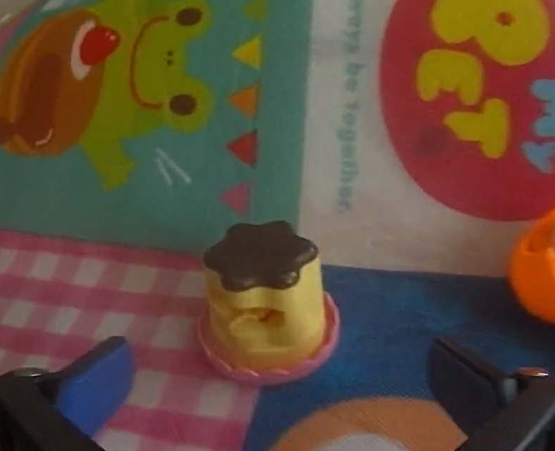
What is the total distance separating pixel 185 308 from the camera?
227 millimetres

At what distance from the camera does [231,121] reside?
24.5 centimetres

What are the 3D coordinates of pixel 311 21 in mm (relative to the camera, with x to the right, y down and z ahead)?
(16, -95, 234)

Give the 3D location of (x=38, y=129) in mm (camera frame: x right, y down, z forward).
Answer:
(-131, -52, 267)

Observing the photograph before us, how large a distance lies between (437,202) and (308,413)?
113 mm

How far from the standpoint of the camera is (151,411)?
7.16 inches

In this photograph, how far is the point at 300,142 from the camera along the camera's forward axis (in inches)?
9.44

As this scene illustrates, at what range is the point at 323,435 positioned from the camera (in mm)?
169

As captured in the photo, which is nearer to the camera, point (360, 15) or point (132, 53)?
point (360, 15)

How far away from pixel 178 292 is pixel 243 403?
70 mm

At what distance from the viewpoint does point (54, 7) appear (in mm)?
288

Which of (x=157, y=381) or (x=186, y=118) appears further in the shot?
(x=186, y=118)

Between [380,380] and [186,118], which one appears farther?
[186,118]

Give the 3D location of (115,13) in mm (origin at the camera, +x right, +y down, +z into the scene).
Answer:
(-88, -115, 263)

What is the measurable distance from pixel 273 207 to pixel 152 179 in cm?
6.2

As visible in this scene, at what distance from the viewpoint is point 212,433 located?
0.567ft

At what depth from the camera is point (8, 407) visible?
7.7 cm

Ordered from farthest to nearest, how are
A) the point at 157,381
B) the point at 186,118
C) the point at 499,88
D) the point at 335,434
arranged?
the point at 186,118
the point at 499,88
the point at 157,381
the point at 335,434

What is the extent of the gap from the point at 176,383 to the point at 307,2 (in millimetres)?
178

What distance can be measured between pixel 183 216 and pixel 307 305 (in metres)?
0.09

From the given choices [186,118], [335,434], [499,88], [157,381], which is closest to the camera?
[335,434]

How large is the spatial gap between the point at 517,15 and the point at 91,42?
0.713 feet

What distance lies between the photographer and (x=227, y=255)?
0.19 m
